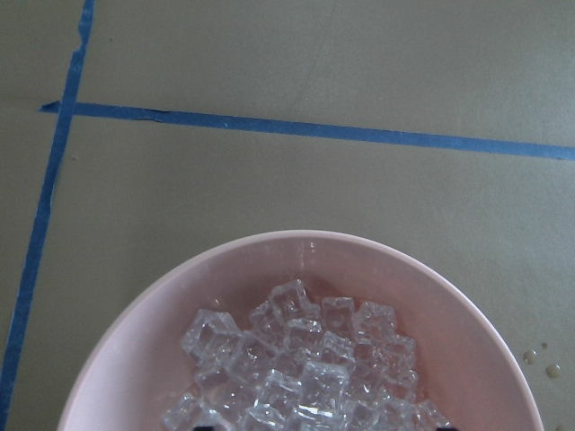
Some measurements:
Question: I'm about to grab the ice at pixel (x=338, y=310). How wide is it?
Answer: 0.7 inches

Question: How far does the camera sit from the ice at pixel (x=338, y=310)?
Answer: 9.6 inches

